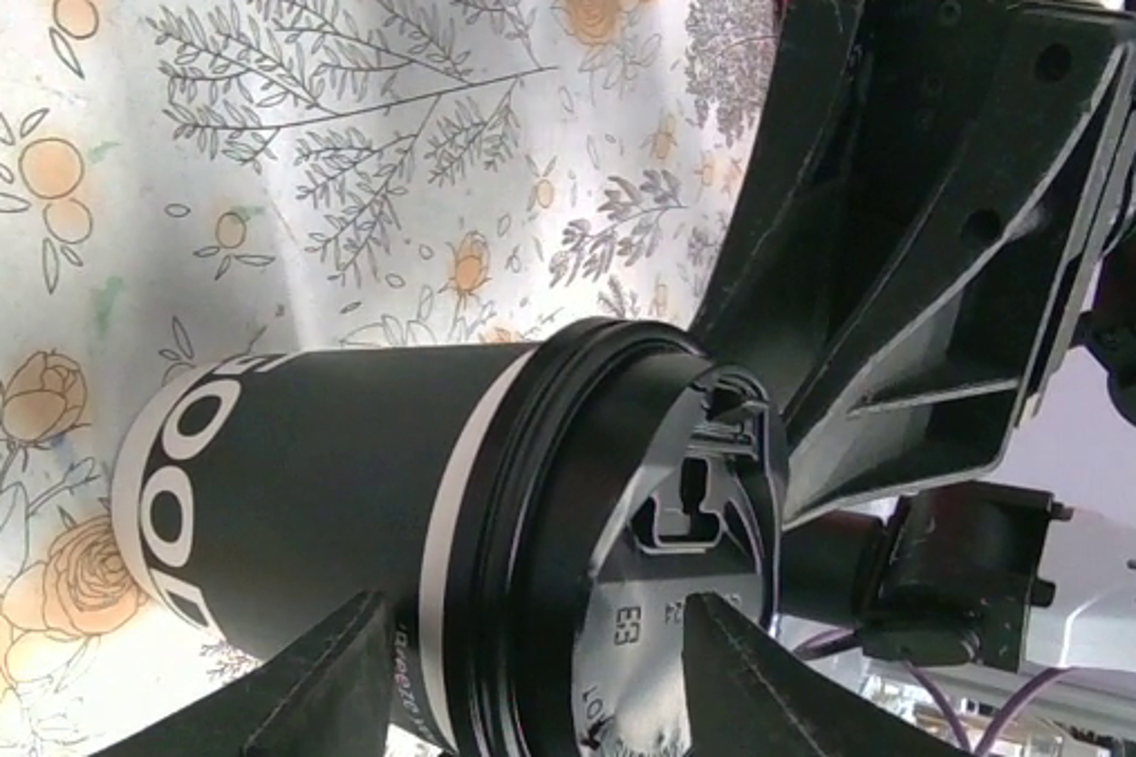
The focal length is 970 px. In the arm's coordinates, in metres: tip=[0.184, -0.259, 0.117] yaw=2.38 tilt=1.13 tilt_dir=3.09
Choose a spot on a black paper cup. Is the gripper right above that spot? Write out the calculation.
Black paper cup: at (520, 484)
Spot straight below the gripper: (541, 599)
Gap right in the picture ~ -0.006 m
Gap up in the picture ~ 0.019 m
Picture right, in the arm's axes = (cos(yaw), sin(yaw)) = (cos(2.38), sin(2.38)) = (-0.724, 0.690)
Picture up, in the arm's axes = (-sin(yaw), cos(yaw)) = (-0.690, -0.724)
Move = gap right * picture right + gap up * picture up = -0.006 * (-0.724, 0.690) + 0.019 * (-0.690, -0.724) = (-0.009, -0.018) m
New position = tip + move = (0.184, -0.259) + (-0.009, -0.018) = (0.175, -0.277) m
Distance to move = sqrt((-0.009)**2 + (-0.018)**2) = 0.02012 m
Lined up (within 0.02 m)? 0.02012 >= 0.02, so no
